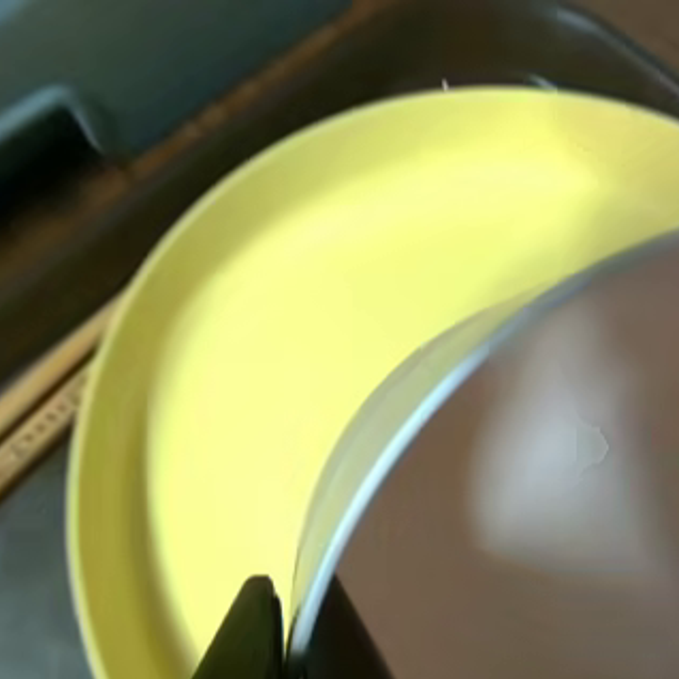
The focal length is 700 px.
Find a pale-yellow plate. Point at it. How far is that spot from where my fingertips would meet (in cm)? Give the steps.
Where the fingertips would meet: pixel (276, 635), depth ≈ 9.5 cm
Pale-yellow plate: pixel (438, 201), depth ≈ 17.5 cm
Ahead = object depth − fingertip depth = 17.5 − 9.5 = 8.0 cm
Right of the fingertips ≈ 4.1 cm
Down from the fingertips ≈ -8.0 cm
Straight-line distance = √(ahead² + right² + down²) = √(8.0² + 4.1² + (-8.0)²) = 12.0 cm
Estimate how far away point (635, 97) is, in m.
0.189
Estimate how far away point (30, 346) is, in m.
0.174
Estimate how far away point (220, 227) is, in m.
0.166
